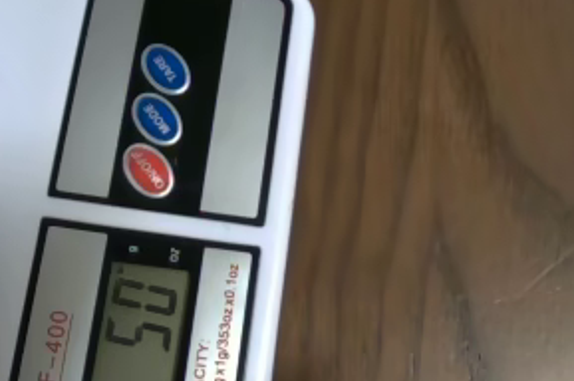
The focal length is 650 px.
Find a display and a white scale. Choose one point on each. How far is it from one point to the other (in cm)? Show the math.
Display: at (142, 316), depth ≈ 16.0 cm
White scale: at (28, 332), depth ≈ 15.8 cm
Difference across the image ≈ 2.8 cm
Depth difference = 16.0 - 15.8 = 0.2 cm
Straight-line distance = sqrt(difference across the image^2 + depth difference^2) = sqrt(2.8^2 + 0.2^2) = 2.8 cm
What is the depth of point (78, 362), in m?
0.157
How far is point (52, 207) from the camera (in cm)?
16.4
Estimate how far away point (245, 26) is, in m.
0.177
